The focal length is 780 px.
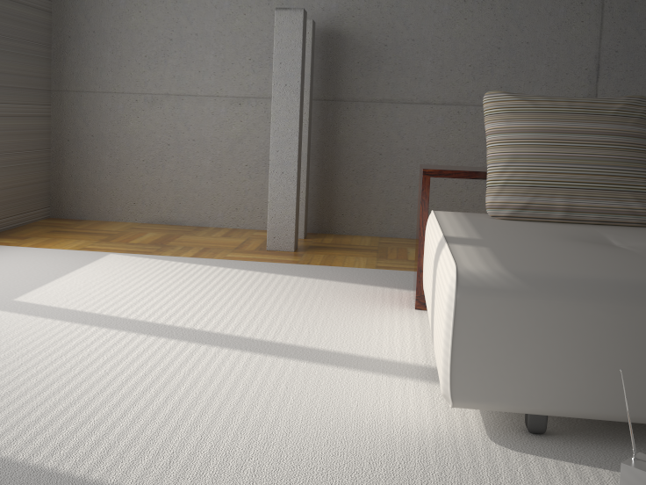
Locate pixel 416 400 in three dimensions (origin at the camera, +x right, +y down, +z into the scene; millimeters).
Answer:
(319, 538, 2722)

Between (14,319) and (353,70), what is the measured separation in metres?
3.61

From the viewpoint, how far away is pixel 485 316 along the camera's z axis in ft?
7.70

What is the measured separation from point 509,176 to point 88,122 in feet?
13.4

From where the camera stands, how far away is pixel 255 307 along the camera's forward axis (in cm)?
389

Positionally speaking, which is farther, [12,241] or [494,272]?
[12,241]

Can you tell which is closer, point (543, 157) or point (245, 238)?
point (543, 157)

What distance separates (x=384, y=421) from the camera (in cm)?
252

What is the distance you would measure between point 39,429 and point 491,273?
143 cm

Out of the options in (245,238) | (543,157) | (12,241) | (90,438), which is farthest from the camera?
(245,238)

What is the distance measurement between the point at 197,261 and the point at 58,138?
2.32m

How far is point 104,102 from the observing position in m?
6.40

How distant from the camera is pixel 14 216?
5967 mm

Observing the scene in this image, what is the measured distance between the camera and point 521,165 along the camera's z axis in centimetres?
358

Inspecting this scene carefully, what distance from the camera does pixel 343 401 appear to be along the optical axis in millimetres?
2678

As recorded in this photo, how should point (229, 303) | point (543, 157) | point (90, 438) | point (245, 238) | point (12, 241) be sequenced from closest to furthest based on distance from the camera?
point (90, 438) < point (543, 157) < point (229, 303) < point (12, 241) < point (245, 238)

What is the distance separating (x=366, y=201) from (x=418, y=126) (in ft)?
2.40

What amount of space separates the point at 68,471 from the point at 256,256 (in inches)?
128

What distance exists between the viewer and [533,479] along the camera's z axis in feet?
7.15

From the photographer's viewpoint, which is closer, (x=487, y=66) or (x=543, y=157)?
(x=543, y=157)

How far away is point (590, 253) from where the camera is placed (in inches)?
108

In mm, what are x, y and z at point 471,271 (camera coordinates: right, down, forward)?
(448, 87, 2373)

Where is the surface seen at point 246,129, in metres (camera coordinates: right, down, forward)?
(-0.63, -0.93, 6.33)
